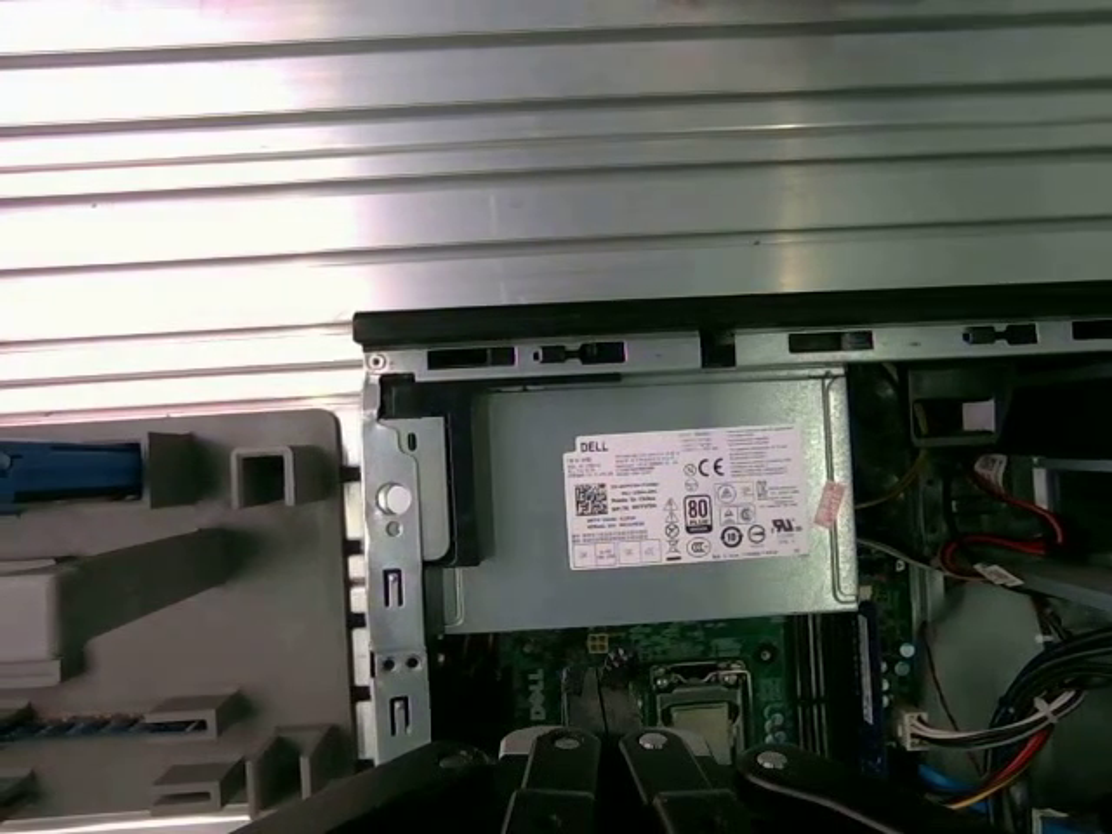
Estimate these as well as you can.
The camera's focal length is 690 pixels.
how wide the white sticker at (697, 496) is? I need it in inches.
1.7 in
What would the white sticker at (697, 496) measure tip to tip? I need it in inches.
3.0 in
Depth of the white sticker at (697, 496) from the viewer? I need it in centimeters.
22.0 cm
